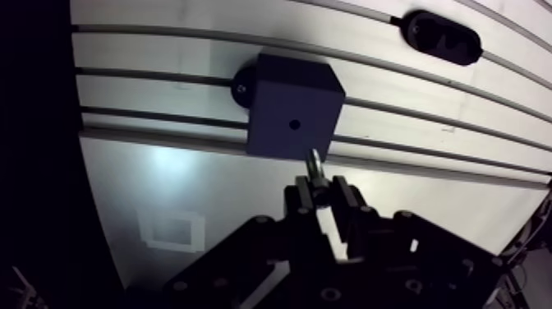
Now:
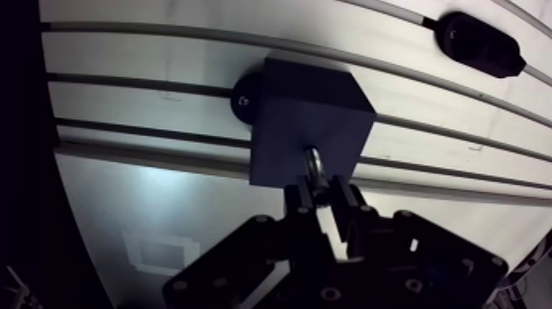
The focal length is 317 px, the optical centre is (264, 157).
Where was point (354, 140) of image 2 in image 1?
[328, 119]
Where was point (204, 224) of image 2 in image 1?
[208, 199]
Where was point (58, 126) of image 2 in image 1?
[83, 113]
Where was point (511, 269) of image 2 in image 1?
[499, 254]
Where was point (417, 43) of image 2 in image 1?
[386, 38]
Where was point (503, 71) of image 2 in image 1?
[464, 59]
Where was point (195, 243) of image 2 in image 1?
[201, 217]
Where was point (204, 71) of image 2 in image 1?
[209, 65]
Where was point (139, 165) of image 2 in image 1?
[152, 145]
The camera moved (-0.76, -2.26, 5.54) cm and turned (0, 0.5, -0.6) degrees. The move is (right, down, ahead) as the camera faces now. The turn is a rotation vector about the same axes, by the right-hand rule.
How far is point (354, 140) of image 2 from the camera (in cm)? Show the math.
Match in image 1: (328, 119)
Lens distortion: small
With the camera's turn undone = (328, 119) rotated by (0, -0.5, 0.6) degrees = (326, 120)
Parallax in x = 326 - 354 = -28 px
Pixels from centre = 326 - 264 = 62 px
Depth = (focal length · move right - pixels from centre · move ahead) / parallax = (317 · (-0.76) - 62 · 5.54) / (-28) = (-240.92 - 343.48) / (-28) = -584.4 / (-28) = 20.9 cm
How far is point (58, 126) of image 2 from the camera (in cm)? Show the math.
Match in image 1: (83, 113)
Lens distortion: too large to triangulate
Depth by eye ≈ 27.6 cm
